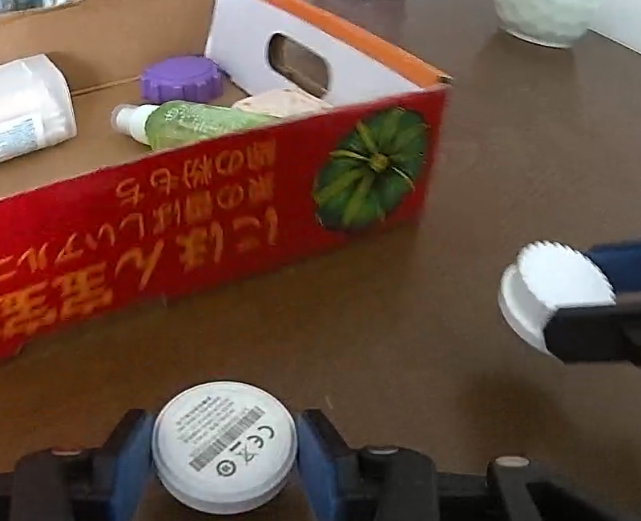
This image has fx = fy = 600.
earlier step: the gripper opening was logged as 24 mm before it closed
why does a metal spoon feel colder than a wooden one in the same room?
metal conducts heat away from your hand faster than wood does.

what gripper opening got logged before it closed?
the logged gripper opening was 24 mm.

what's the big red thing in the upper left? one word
box

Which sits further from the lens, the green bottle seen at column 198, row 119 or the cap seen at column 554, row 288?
green bottle

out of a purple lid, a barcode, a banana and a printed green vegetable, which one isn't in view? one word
banana

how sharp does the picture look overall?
a bit soft and grainy

